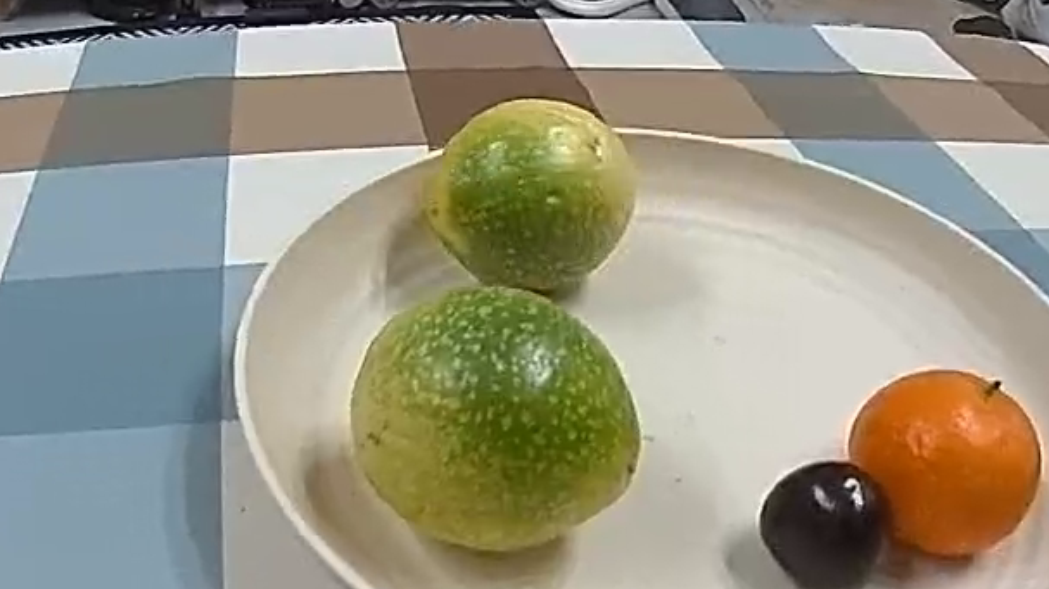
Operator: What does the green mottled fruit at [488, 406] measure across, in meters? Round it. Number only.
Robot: 0.06
